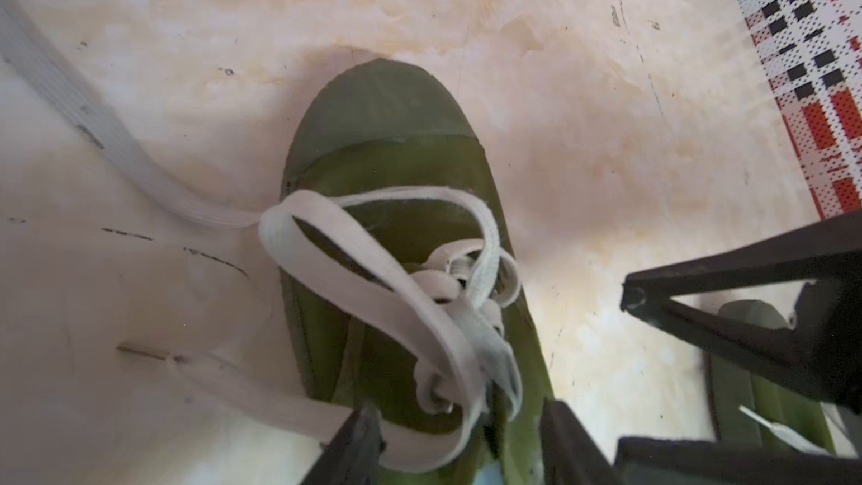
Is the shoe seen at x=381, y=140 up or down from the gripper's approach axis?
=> up
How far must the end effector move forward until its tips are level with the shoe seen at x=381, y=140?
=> 8.1 centimeters
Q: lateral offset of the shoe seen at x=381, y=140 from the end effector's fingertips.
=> 3.0 centimeters to the left
